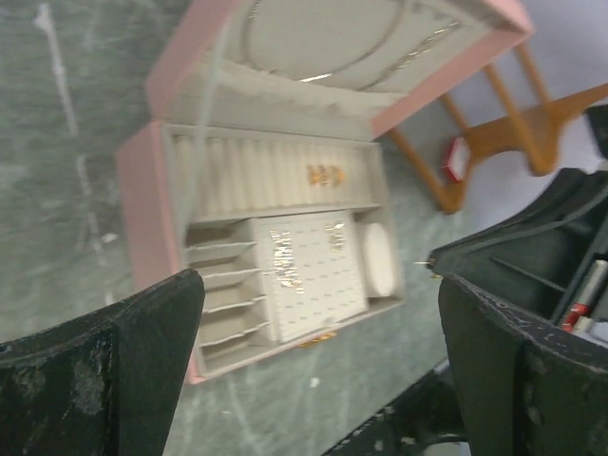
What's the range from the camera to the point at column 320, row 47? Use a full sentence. From the lens, the point at column 320, row 47 is about 27.7 cm away.
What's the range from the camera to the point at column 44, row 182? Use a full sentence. From the lens, the point at column 44, row 182 is about 29.7 cm away.
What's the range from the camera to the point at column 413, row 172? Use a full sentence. From the lens, the point at column 413, row 172 is about 60.4 cm away.
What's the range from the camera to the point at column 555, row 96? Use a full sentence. From the lens, the point at column 555, row 96 is about 59.4 cm away.
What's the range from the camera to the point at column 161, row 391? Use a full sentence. From the lens, the point at column 161, row 391 is about 11.7 cm away.
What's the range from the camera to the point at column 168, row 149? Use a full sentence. From the lens, the point at column 168, row 149 is about 26.8 cm away.
